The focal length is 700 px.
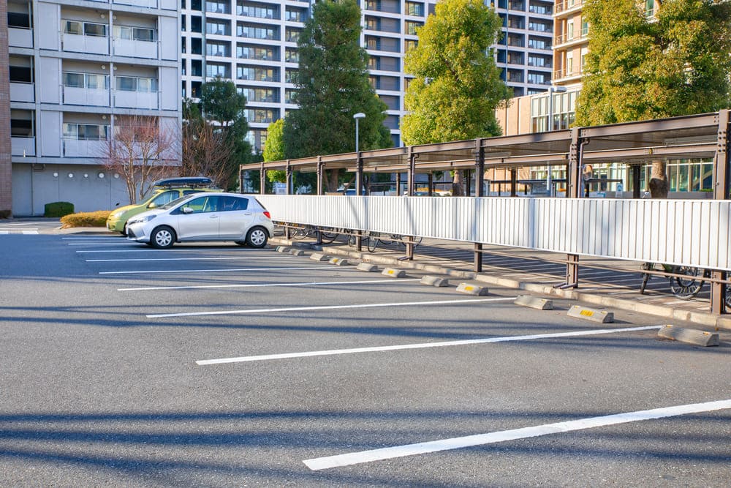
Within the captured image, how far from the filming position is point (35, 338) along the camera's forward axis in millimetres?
7508

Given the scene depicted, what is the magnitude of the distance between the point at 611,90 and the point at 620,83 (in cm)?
42

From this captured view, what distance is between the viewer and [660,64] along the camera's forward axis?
23203mm

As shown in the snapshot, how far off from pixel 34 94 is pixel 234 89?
47.1 ft

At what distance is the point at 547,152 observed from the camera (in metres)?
16.2

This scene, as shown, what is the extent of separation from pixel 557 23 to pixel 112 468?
66.0 metres

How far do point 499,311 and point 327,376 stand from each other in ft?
13.3

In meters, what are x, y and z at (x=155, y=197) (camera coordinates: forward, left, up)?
(22.95, 6.87, 1.50)

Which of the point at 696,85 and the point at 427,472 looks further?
the point at 696,85

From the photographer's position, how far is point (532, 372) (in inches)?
245

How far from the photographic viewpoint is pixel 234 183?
5503cm

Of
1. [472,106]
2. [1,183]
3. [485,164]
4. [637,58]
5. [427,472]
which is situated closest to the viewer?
[427,472]

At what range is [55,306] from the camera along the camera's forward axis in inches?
376

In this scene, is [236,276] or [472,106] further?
[472,106]

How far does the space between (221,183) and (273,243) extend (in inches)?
871

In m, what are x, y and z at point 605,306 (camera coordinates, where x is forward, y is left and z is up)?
(10.15, -3.47, -0.90)

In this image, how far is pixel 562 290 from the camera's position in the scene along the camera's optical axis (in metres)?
11.0

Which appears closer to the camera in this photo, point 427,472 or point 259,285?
point 427,472

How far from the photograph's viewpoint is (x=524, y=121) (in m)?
67.2

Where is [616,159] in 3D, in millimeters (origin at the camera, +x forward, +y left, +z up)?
(16297, -5826, 1967)

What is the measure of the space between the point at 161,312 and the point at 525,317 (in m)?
4.70

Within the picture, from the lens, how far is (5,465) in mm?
4047

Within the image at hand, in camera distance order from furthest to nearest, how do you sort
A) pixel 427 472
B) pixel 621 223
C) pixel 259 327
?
pixel 621 223
pixel 259 327
pixel 427 472
